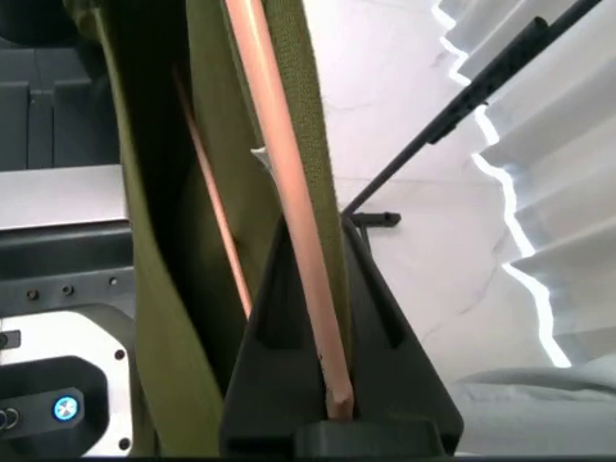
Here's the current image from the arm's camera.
Prompt: Judge whether the point at column 534, row 289 lies more than 0.8 m away from the camera.
Response: Yes

Prompt: Based on this photo, what's the distance between the point at column 461, row 294 and the point at column 571, row 50? Give it in m. No need to be exact.
Response: Approximately 0.8 m

Prompt: Which would the camera see as farther away: the point at column 571, row 50 or the point at column 51, row 184?
Response: The point at column 571, row 50

Prompt: Would you say the point at column 108, row 324 or the point at column 461, row 294 is farther from the camera?
Response: The point at column 461, row 294

